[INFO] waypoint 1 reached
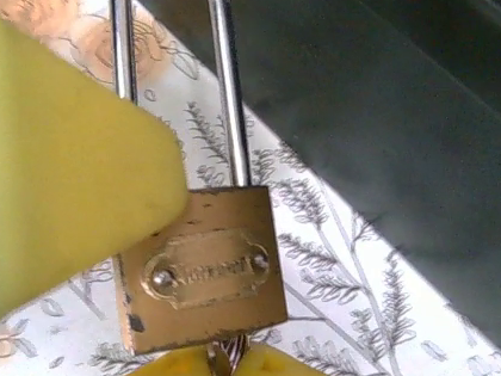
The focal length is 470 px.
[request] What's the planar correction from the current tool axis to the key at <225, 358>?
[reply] 1 mm to the right / 10 mm up
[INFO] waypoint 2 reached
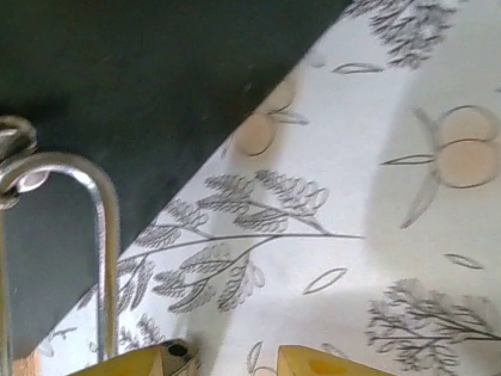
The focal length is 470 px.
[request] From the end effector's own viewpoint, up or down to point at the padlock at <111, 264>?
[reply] Up
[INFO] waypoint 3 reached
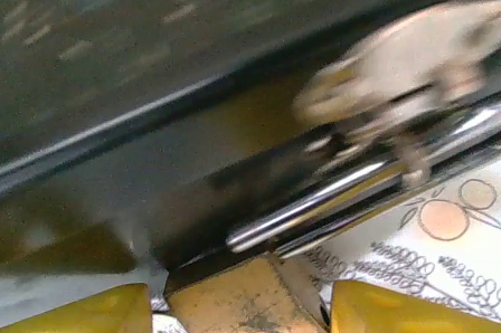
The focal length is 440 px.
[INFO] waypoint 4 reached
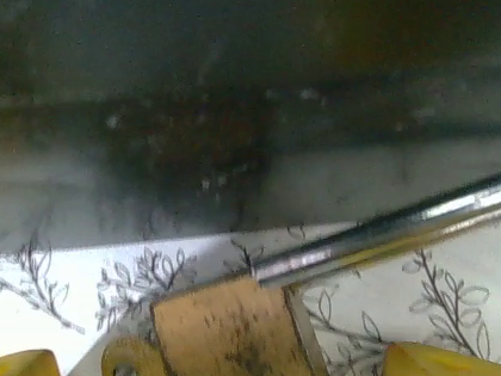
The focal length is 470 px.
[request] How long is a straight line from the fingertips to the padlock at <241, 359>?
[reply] About 11 mm
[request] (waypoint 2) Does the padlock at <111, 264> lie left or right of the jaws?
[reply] Left
